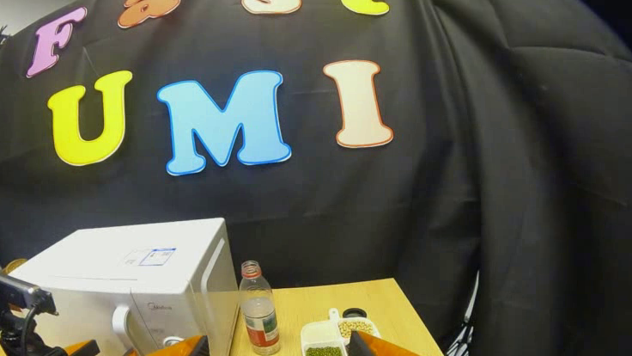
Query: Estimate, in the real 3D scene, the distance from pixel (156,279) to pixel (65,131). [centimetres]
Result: 72.6 centimeters
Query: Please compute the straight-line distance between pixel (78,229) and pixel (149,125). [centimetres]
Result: 44.6 centimeters
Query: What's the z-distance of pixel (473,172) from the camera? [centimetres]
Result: 71.2 centimeters
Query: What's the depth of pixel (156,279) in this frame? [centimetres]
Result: 28.5 centimeters
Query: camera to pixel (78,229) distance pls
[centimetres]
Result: 61.5 centimeters
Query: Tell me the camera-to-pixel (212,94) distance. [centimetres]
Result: 69.1 centimeters
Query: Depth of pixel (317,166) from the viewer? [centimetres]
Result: 74.6 centimeters
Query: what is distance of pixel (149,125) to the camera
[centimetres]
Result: 65.9 centimeters
